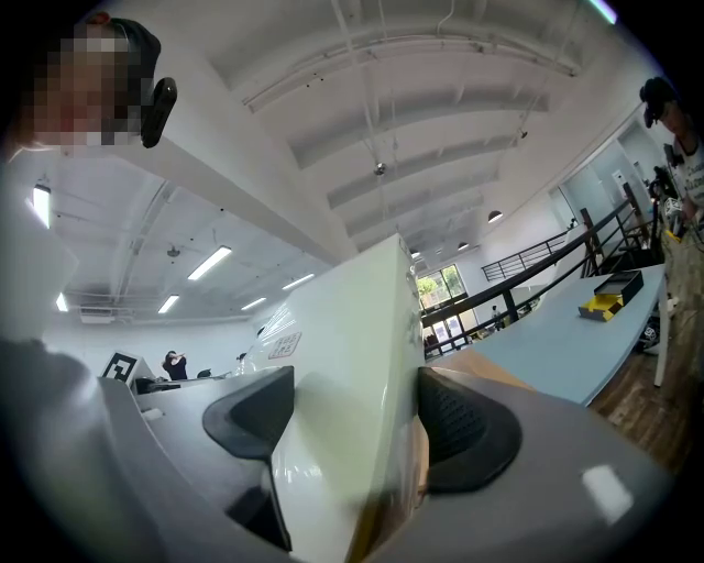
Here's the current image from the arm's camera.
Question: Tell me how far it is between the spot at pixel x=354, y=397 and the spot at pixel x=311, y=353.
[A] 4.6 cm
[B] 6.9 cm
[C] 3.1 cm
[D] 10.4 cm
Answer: A

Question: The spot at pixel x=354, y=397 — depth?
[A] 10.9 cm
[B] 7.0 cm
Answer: B

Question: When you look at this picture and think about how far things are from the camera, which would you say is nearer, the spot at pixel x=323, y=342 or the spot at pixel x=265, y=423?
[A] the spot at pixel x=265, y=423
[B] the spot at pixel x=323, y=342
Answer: A

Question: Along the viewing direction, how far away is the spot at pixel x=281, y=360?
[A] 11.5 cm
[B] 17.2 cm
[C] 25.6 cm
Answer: A

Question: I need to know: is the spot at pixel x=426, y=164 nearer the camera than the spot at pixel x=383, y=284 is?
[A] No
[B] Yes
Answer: A

